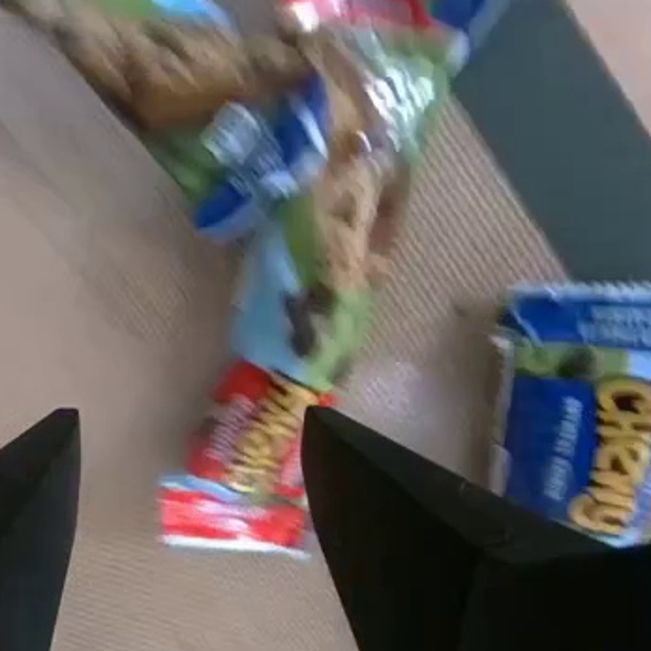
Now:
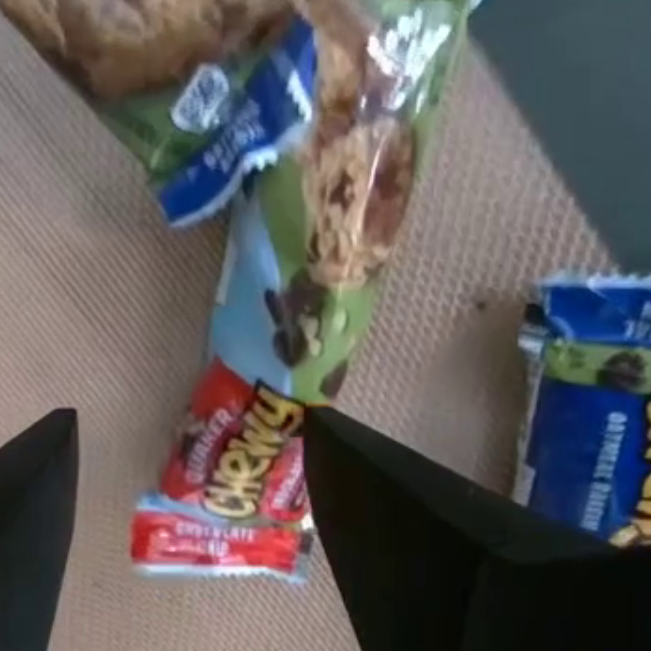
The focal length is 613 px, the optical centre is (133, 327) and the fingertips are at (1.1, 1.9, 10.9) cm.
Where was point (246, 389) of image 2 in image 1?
[263, 376]
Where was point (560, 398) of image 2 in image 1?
[526, 387]
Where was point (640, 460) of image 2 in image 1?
[591, 437]
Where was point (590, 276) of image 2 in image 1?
[549, 286]
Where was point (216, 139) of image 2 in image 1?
[241, 166]
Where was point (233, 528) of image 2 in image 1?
[247, 505]
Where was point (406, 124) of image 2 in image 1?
[399, 158]
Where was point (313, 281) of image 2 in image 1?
[324, 286]
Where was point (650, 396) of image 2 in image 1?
[598, 384]
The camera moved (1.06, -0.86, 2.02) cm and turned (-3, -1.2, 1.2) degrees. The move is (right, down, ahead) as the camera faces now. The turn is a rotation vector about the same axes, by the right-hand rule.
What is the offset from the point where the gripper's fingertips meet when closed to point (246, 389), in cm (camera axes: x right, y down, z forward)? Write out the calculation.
Match in image 1: (263, 376)
Lens distortion: small
With the camera's turn undone = (263, 376) rotated by (3, 1.2, -1.2) degrees = (277, 341)
Parallax in y = 341 - 389 = -48 px
Pixels from centre = 341 - 327 = 14 px
Depth = (focal length * move down - pixels from centre * move ahead) / parallax = (613 * (-0.86) - 14 * 2.02) / (-48) = (-527.18 - 28.28) / (-48) = -555.46 / (-48) = 11.6 cm
Right of the camera = (x - centre x) * depth / focal length = (246 - 133) * 11.6 / 613 = 2.1 cm
Down from the camera = (y - centre y) * depth / focal length = (389 - 327) * 11.6 / 613 = 1.2 cm
Offset = (right, down, depth) - fingertips = (2.1, 1.2, 11.6) - (1.1, 1.9, 10.9) = (1.0, -0.7, 0.7) cm
Between the fingers? maybe
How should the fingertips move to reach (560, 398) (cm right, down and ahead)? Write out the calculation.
Match in image 1: (526, 387)
Lens distortion: small
With the camera's turn undone = (526, 387) rotated by (3, 1.2, -1.2) degrees = (544, 347)
Parallax in y = 347 - 398 = -51 px
Pixels from centre = 347 - 327 = 20 px
Depth = (focal length * move down - pixels from centre * move ahead) / parallax = (613 * (-0.86) - 20 * 2.02) / (-51) = (-527.18 - 40.4) / (-51) = -567.58 / (-51) = 11.1 cm
Right of the camera = (x - centre x) * depth / focal length = (560 - 133) * 11.1 / 613 = 7.7 cm
Down from the camera = (y - centre y) * depth / focal length = (398 - 327) * 11.1 / 613 = 1.3 cm
Offset = (right, down, depth) - fingertips = (7.7, 1.3, 11.1) - (1.1, 1.9, 10.9) = (6.6, -0.6, 0.2) cm
Between the fingers? no
